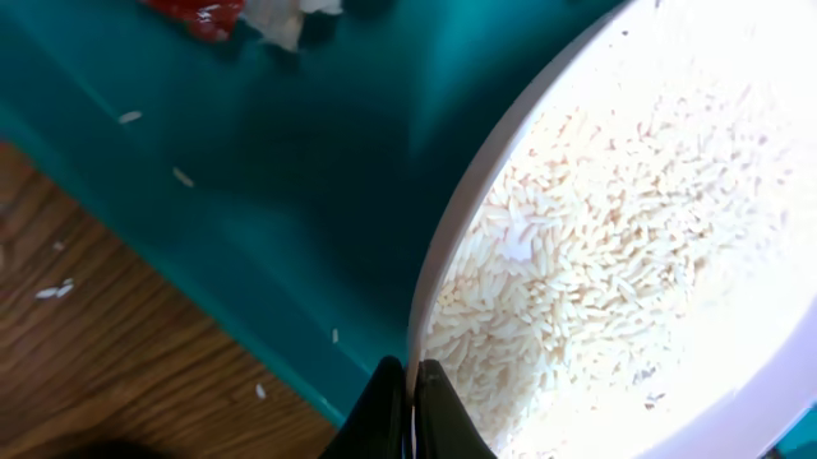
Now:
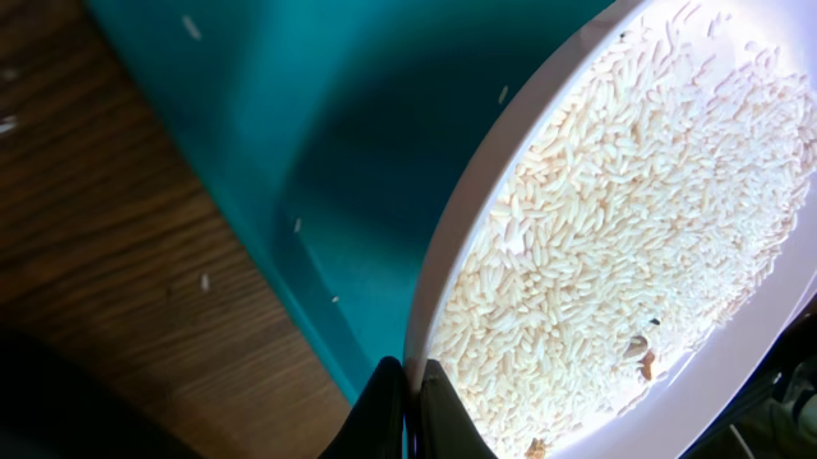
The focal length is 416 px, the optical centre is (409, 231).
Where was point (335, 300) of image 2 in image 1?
hidden
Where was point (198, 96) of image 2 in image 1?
[206, 234]
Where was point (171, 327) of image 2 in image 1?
[242, 429]
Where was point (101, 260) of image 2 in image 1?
[168, 380]
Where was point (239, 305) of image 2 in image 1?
[299, 407]
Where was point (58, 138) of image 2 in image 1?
[107, 288]
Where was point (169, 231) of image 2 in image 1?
[217, 350]
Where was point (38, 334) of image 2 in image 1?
[138, 439]
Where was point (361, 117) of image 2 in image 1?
[380, 219]
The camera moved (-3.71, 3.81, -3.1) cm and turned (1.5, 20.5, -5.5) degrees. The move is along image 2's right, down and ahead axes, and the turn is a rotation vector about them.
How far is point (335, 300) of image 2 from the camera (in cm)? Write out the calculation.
In image 1: hidden, so can't triangulate
Depth by eye ≈ 18.3 cm
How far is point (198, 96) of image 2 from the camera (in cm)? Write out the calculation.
In image 1: (206, 234)
Lens distortion: small
With the camera's turn undone = (206, 234) rotated by (-1.5, -20.5, 5.5) degrees = (-29, 213)
Shift in x = -29 - 198 = -227 px
Pixels from centre = -29 - 409 = -438 px
Depth = (focal length × move right - pixels from centre × move ahead) / shift = (416 × (-3.71) - (-438) × (-3.1)) / (-227) = (-1543.36 - 1357.8) / (-227) = -2901.16 / (-227) = 12.8 cm
